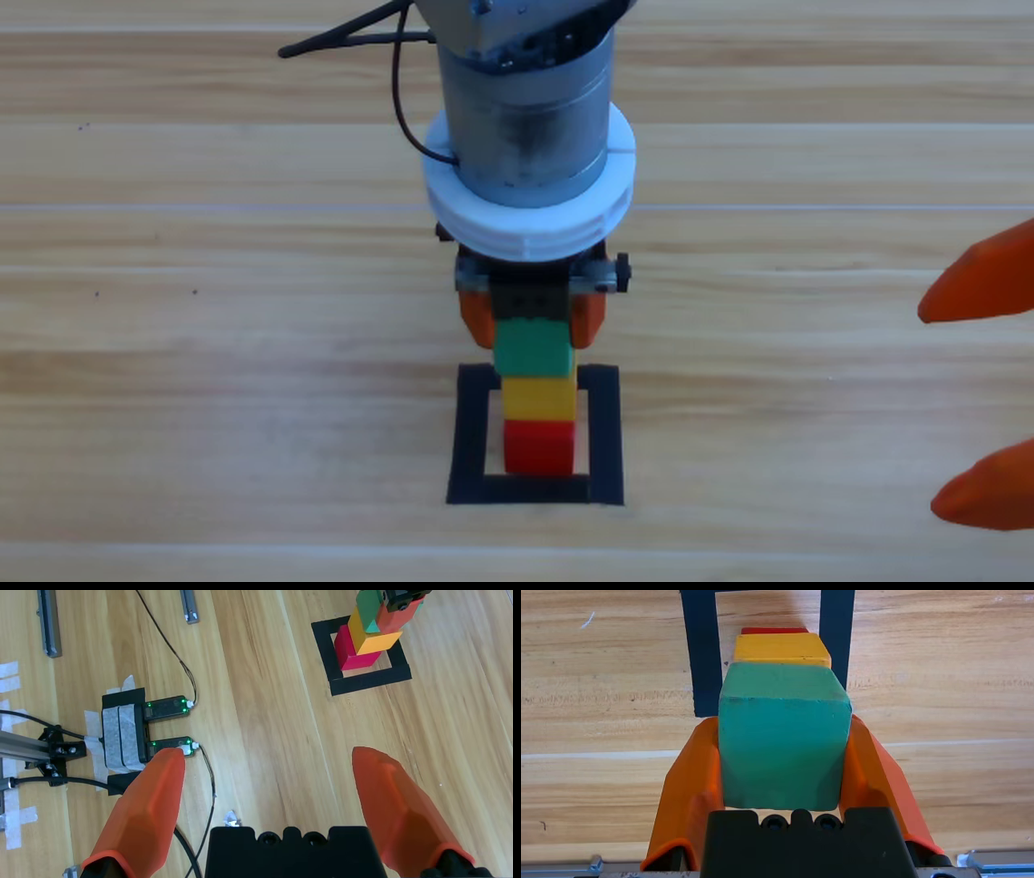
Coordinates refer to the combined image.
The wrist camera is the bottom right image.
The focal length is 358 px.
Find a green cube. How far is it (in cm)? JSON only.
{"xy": [781, 746], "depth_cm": 11.3}
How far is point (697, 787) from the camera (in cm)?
9.8
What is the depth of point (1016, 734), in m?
0.254
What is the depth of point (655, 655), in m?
0.226
